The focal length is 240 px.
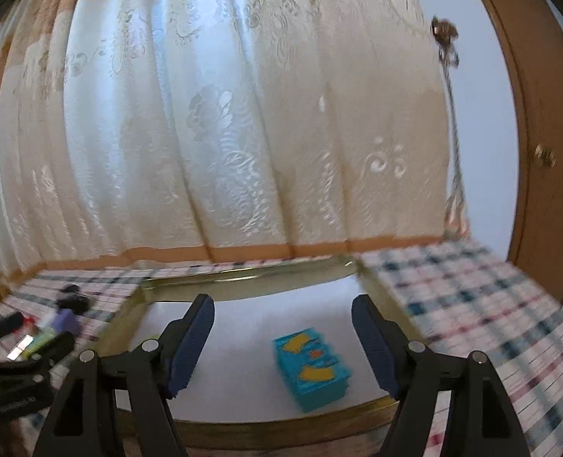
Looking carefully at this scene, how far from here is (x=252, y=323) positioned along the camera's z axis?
0.834ft

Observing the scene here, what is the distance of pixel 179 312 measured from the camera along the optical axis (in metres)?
0.274

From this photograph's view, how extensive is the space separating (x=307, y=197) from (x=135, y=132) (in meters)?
0.319

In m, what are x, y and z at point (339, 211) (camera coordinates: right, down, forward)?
(0.094, -0.027, 0.378)

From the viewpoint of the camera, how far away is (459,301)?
232 millimetres

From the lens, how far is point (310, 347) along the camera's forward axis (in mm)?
175

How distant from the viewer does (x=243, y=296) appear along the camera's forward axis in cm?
29.6

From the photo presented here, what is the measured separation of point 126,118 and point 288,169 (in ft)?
1.033

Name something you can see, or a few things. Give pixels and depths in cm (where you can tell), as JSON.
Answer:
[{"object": "tray", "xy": [240, 278], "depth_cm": 29.3}, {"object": "teal block", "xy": [312, 367], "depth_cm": 15.4}, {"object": "wooden door", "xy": [534, 142]}]

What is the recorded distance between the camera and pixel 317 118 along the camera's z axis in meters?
0.324

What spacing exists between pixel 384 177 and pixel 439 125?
0.143 meters

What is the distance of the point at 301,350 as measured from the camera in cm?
17.3

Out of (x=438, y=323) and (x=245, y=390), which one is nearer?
(x=245, y=390)

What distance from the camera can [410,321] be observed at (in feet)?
0.533

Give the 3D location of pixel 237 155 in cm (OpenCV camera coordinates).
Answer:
(-6.6, -11.0, 34.2)

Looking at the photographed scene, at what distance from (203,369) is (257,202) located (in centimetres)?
25.7

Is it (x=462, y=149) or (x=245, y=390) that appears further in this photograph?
(x=462, y=149)

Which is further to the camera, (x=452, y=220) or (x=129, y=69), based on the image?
(x=452, y=220)
